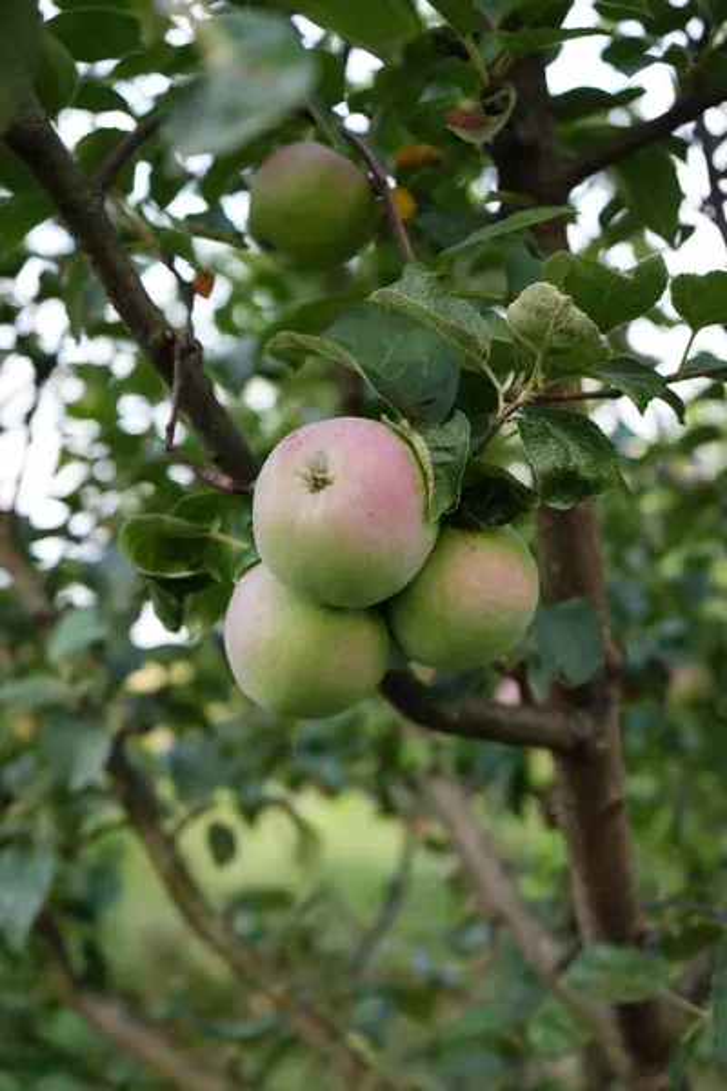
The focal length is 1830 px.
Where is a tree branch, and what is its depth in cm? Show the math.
Pixel: (587, 579)
Edge pixels: (537, 55), (638, 1080)
Span in pixels = sqrt((638 - 537)^2 + (1080 - 55)^2) = 1030 px
Actual span ≈ 50.4 cm
Depth = focal length * actual span / span in pixels = 1830 * 50.4 / 1030 = 89.5 cm
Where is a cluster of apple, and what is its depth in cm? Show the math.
Pixel: (364, 573)
Edge pixels: (237, 588), (535, 566)
Span in pixels = sqrt((535 - 237)^2 + (588 - 566)^2) = 299 px
Actual span ≈ 11.2 cm
Depth = focal length * actual span / span in pixels = 1830 * 11.2 / 299 = 68.5 cm
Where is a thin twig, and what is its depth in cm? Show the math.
Pixel: (489, 719)
Edge pixels: (380, 691), (597, 742)
Span in pixels = sqrt((597 - 380)^2 + (742 - 691)^2) = 223 px
Actual span ≈ 10.1 cm
Depth = focal length * actual span / span in pixels = 1830 * 10.1 / 223 = 82.9 cm
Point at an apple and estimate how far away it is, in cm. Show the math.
Pixel: (344, 511)
Edge pixels: (320, 420), (366, 606)
Span in pixels = sqrt((366 - 320)^2 + (606 - 420)^2) = 192 px
Actual span ≈ 6.9 cm
Depth = focal length * actual span / span in pixels = 1830 * 6.9 / 192 = 65.8 cm
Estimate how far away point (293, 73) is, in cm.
48.2
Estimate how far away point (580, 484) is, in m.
0.672
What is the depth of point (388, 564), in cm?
66.2
